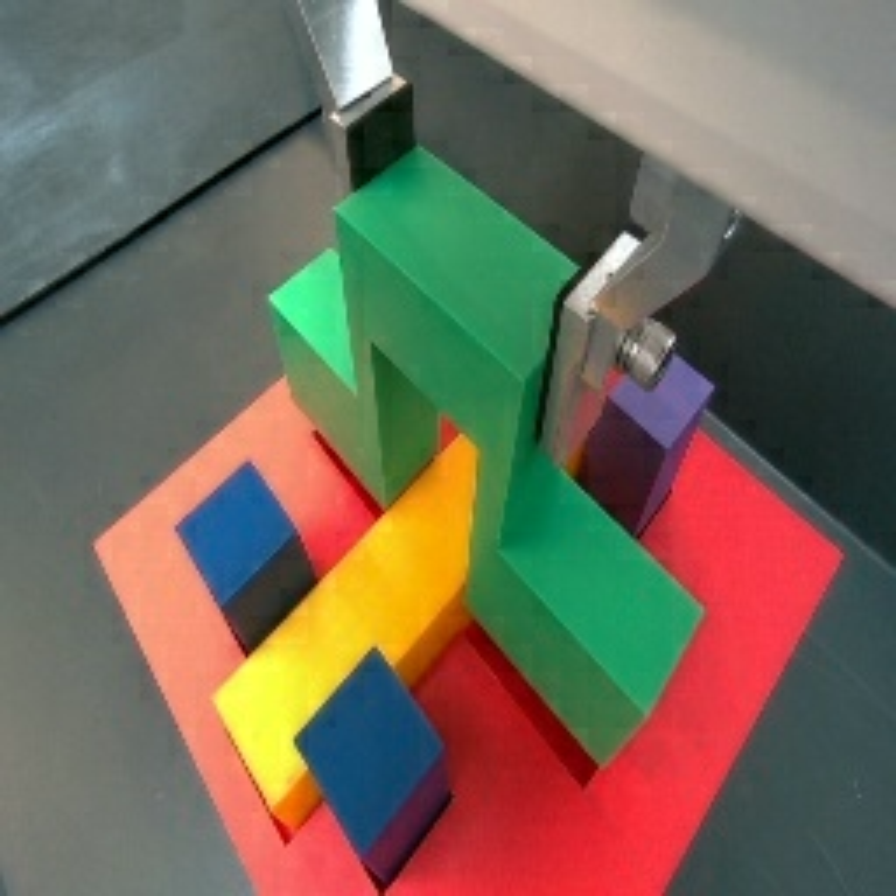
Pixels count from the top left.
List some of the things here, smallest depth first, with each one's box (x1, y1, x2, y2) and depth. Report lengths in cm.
1. blue block: [298, 651, 452, 886]; 14.8 cm
2. blue block: [178, 462, 315, 651]; 17.5 cm
3. red square board: [98, 382, 840, 896]; 18.9 cm
4. yellow rectangular block: [214, 438, 476, 830]; 19.7 cm
5. purple block: [581, 357, 714, 536]; 20.0 cm

